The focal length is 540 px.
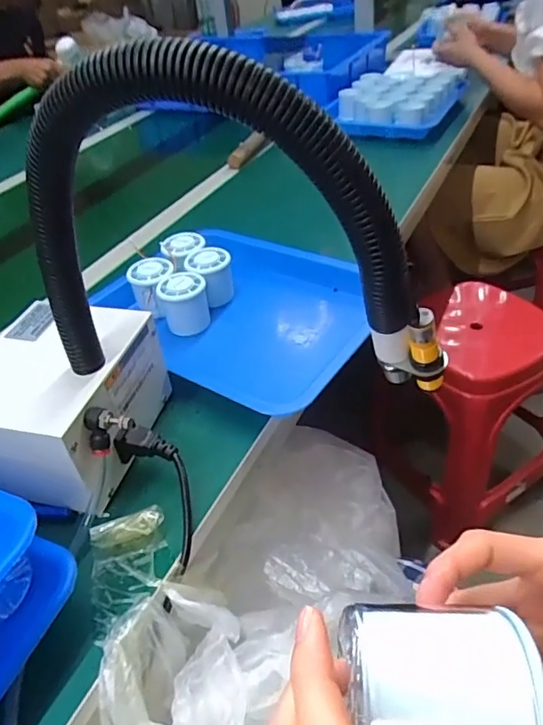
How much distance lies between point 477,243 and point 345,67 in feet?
1.72

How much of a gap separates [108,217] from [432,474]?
36.81 inches

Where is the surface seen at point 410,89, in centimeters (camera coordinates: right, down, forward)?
(28.5, -55.8, 109.9)

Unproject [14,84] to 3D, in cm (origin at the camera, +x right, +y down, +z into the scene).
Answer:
(-68.7, -74.4, 143.6)

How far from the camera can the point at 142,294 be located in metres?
0.64

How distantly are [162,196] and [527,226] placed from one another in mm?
835

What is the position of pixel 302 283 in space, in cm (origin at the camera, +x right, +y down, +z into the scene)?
(4.0, -10.1, 69.1)

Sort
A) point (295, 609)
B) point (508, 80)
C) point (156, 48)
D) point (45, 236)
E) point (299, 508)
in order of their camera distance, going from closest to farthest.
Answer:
point (156, 48)
point (45, 236)
point (295, 609)
point (299, 508)
point (508, 80)

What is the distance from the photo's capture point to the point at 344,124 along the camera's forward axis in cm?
110.9

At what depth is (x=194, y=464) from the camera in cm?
49.6

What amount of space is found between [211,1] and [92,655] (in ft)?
5.86

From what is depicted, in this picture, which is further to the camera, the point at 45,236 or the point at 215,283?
the point at 215,283

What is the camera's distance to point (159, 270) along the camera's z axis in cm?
63.9

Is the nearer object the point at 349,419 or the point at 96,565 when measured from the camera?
the point at 96,565

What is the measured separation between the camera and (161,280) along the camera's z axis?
0.63 meters

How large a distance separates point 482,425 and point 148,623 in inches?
30.57

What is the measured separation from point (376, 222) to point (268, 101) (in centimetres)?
8.2

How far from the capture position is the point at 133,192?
120.2cm

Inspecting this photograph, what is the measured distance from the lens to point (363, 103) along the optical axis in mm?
1094

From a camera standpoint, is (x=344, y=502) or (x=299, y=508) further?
(x=344, y=502)

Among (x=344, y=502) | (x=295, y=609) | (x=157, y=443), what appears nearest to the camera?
(x=157, y=443)

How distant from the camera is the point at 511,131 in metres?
1.37

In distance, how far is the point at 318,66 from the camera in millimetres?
1318
